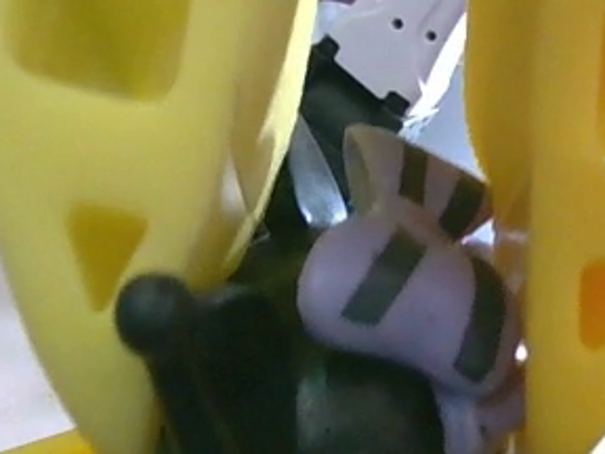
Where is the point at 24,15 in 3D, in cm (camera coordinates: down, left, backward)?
(-1.3, 1.7, -5.2)

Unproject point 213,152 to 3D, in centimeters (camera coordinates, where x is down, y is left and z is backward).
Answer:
(-0.5, 0.5, -5.2)

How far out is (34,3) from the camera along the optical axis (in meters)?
0.053

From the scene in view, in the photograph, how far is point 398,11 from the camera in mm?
409

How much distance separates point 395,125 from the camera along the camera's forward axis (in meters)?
0.432

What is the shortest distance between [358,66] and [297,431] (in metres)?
0.379

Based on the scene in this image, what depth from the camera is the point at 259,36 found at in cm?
5.7

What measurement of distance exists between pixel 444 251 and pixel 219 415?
0.062ft

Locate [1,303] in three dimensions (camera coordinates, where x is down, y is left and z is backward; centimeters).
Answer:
(3.7, 14.9, -45.0)

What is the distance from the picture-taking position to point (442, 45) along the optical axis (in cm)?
40.6

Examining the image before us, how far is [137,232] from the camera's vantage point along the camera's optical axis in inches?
2.11

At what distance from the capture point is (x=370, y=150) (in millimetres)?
77

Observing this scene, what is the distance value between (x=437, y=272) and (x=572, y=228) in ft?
0.035

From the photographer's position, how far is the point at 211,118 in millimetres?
51

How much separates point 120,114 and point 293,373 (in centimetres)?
2.2

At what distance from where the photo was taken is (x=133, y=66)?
0.062 meters
